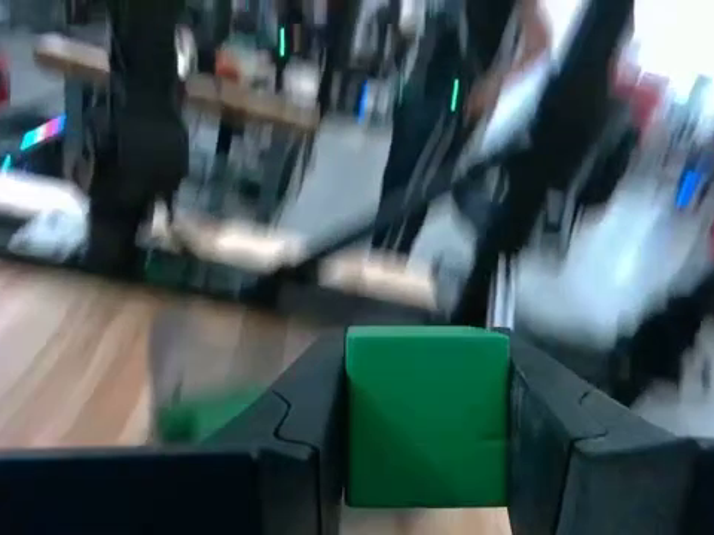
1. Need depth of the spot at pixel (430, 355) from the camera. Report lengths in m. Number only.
0.083
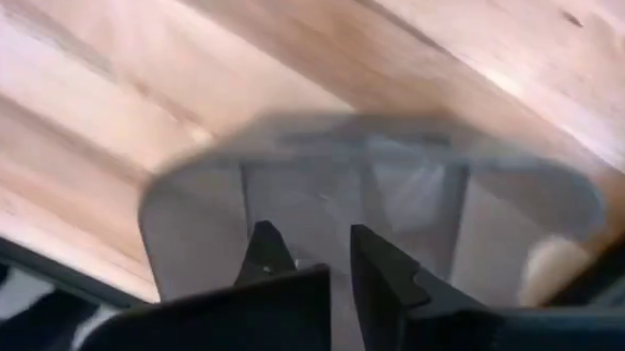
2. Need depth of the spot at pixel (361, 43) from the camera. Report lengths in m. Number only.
0.161
